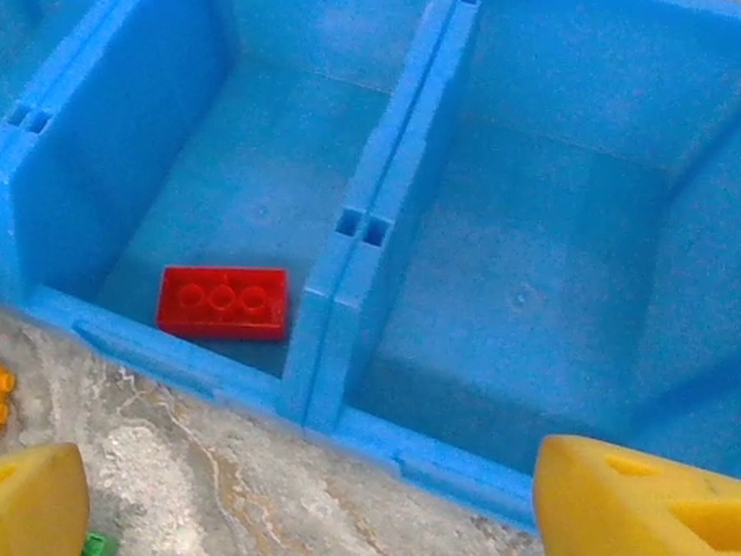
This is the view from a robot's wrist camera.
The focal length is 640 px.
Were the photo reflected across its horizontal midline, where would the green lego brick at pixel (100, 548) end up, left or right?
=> Left
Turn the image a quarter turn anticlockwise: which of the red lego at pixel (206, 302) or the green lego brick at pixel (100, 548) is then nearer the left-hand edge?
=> The red lego
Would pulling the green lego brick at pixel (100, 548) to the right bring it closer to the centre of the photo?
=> Yes
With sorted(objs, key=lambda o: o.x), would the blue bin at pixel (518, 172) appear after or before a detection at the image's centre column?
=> After
